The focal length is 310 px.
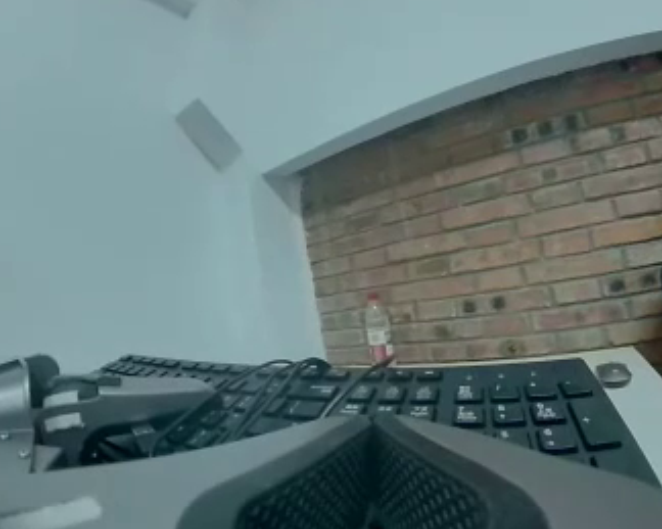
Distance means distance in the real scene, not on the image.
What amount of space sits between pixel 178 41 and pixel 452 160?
3.744ft

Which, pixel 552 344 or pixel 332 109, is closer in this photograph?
pixel 552 344

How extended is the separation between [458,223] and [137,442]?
0.837 meters

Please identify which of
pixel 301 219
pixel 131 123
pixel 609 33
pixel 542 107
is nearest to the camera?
pixel 609 33

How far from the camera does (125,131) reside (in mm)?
859

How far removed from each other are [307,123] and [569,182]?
770 mm

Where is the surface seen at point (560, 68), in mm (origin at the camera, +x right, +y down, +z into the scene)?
(542, -490, 556)

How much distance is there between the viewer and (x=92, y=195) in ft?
2.508

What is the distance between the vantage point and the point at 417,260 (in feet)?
2.903

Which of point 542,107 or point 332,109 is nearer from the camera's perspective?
point 542,107

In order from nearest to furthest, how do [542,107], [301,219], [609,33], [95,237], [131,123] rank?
1. [609,33]
2. [542,107]
3. [95,237]
4. [131,123]
5. [301,219]

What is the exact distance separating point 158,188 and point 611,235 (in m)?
1.273

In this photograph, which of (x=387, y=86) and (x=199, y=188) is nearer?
(x=387, y=86)

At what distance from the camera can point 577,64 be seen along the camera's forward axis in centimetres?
53.1

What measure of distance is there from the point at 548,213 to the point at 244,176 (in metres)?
0.945

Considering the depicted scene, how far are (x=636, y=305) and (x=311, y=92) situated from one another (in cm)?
109.2

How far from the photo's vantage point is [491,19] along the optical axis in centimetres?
58.1

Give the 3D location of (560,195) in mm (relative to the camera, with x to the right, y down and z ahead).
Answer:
(573, -181, 642)

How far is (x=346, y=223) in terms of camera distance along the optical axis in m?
1.044

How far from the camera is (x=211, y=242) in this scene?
999 mm

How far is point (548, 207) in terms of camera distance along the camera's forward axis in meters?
0.662

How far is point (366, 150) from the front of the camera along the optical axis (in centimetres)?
99.8

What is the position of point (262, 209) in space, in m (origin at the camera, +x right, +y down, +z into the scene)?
(-0.235, -0.187, 1.050)
